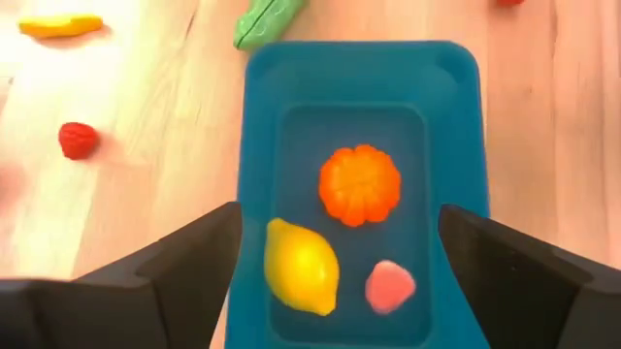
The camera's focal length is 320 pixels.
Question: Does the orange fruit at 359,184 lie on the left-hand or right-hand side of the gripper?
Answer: right

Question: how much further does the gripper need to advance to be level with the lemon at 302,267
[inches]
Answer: 2.1

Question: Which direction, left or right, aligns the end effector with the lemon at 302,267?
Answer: left

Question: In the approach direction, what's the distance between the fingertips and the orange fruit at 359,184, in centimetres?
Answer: 8.0

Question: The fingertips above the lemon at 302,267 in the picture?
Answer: yes

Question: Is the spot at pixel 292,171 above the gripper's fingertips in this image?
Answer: yes

